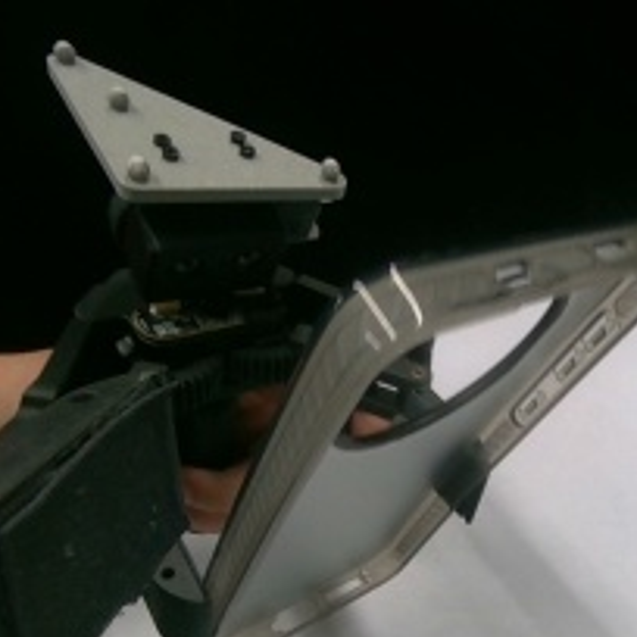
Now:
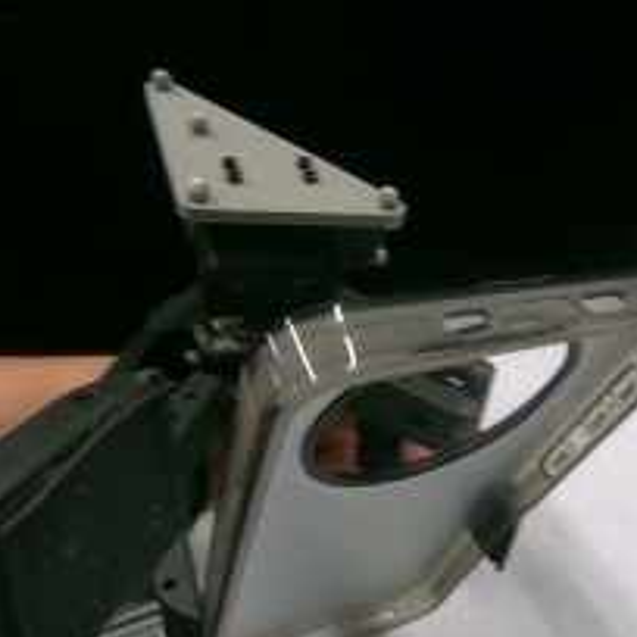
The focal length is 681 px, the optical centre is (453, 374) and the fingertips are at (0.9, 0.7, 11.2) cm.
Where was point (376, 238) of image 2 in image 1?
[313, 213]
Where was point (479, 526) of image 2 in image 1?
[445, 484]
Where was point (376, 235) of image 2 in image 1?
[313, 210]
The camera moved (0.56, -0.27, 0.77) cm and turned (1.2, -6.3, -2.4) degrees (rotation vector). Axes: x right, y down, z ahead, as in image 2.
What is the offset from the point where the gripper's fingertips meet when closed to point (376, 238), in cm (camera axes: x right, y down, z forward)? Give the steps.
Same point in image 1: (313, 213)
Lens distortion: small
Corrected for the turn = (313, 213) rotated by (-1.2, 6.3, 2.4) degrees = (396, 226)
Parallax in x = 396 − 376 = 20 px
Pixels from centre = 396 − 453 = -57 px
Depth = (focal length × move right − pixels from centre × move ahead) ÷ parallax = (681 × 0.56 − (-57) × 0.77) ÷ 20 = (381.36 − (-43.89)) ÷ 20 = 425.25 ÷ 20 = 21.3 cm
Right of the camera = (x − centre x) × depth ÷ focal length = (376 − 453) × 21.3 ÷ 681 = -2.4 cm
Down from the camera = (y − centre y) × depth ÷ focal length = (238 − 374) × 21.3 ÷ 681 = -4.3 cm
Offset = (right, down, depth) − fingertips = (-2.4, -4.3, 21.3) − (0.9, 0.7, 11.2) = (-3.3, -5.0, 10.1) cm
Is that point where the fingertips would close? no
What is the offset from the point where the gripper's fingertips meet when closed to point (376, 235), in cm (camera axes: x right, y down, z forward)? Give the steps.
Same point in image 1: (313, 210)
Lens distortion: small
Corrected for the turn = (313, 210) rotated by (-1.2, 6.3, 2.4) degrees = (397, 223)
Parallax in x = 397 − 376 = 21 px
Pixels from centre = 397 − 453 = -56 px
Depth = (focal length × move right − pixels from centre × move ahead) ÷ parallax = (681 × 0.56 − (-56) × 0.77) ÷ 21 = (381.36 − (-43.12)) ÷ 21 = 424.48 ÷ 21 = 20.2 cm
Right of the camera = (x − centre x) × depth ÷ focal length = (376 − 453) × 20.2 ÷ 681 = -2.3 cm
Down from the camera = (y − centre y) × depth ÷ focal length = (235 − 374) × 20.2 ÷ 681 = -4.1 cm
Offset = (right, down, depth) − fingertips = (-2.3, -4.1, 20.2) − (0.9, 0.7, 11.2) = (-3.2, -4.8, 9.0) cm
Is that point where the fingertips would close? no
